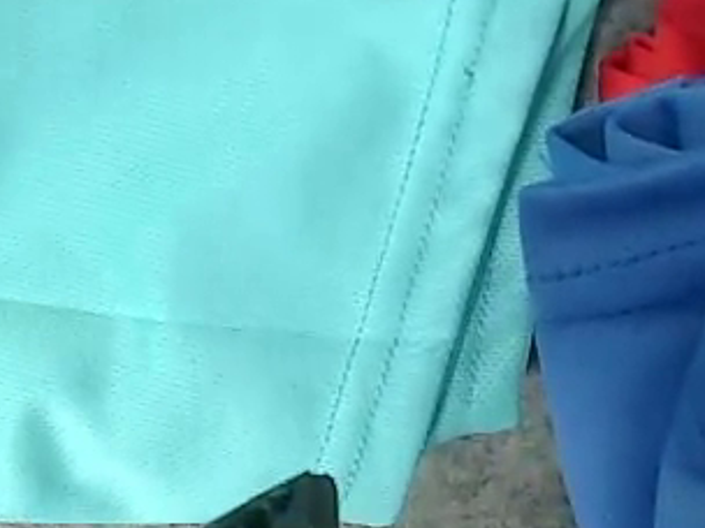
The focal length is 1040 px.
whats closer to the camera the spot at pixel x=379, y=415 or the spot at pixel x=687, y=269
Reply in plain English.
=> It looks like the spot at pixel x=687, y=269 is nearer.
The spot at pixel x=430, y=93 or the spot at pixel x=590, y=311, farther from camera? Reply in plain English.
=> I think the spot at pixel x=430, y=93.
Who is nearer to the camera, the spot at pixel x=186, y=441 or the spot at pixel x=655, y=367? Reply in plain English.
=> The spot at pixel x=655, y=367 is closest.
